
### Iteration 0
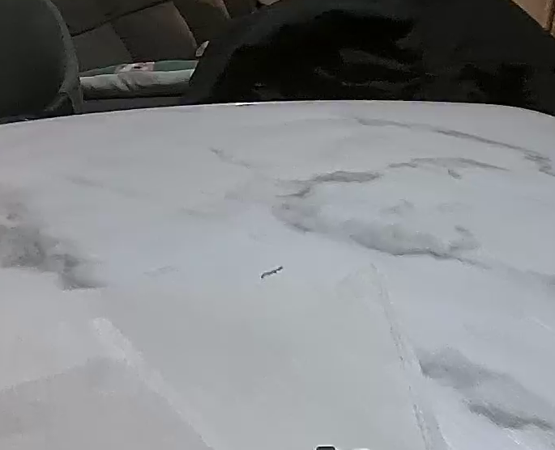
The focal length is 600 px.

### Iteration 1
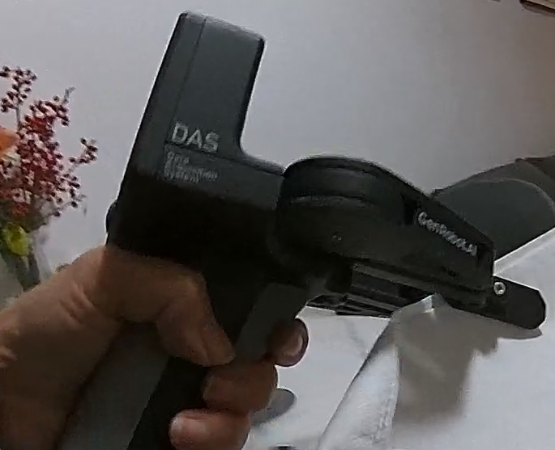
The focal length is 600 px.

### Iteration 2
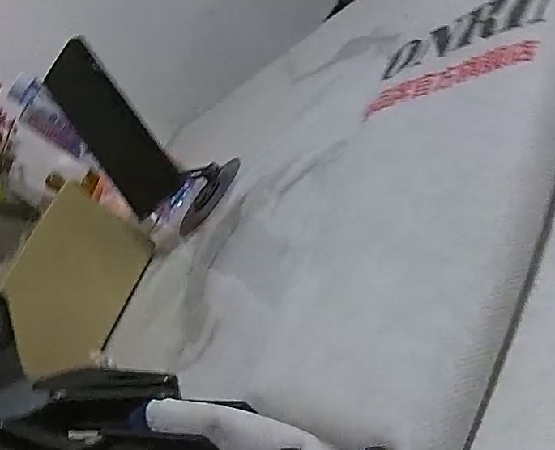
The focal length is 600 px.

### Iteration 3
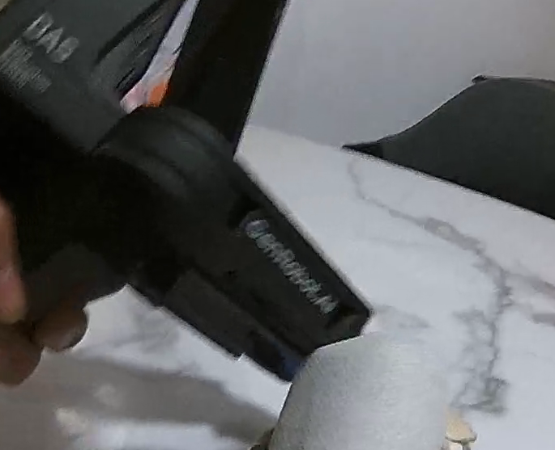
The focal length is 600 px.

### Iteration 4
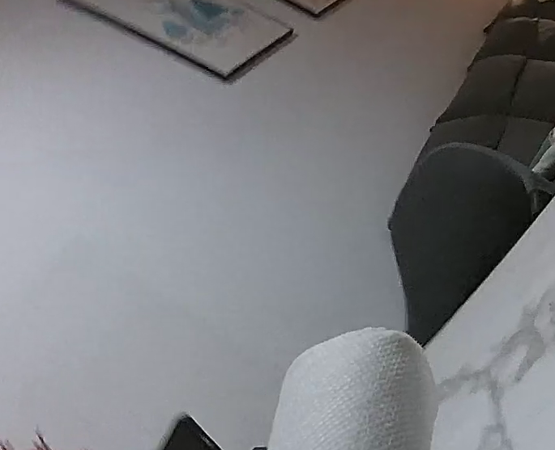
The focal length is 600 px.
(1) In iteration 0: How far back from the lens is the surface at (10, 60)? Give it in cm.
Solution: 108.2 cm
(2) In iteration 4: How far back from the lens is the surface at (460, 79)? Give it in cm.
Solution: 247.3 cm
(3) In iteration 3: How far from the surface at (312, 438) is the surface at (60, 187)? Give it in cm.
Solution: 9.0 cm
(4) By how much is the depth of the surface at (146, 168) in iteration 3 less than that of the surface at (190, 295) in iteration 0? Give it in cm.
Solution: 12.0 cm
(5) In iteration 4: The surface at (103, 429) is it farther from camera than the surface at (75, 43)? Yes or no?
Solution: No
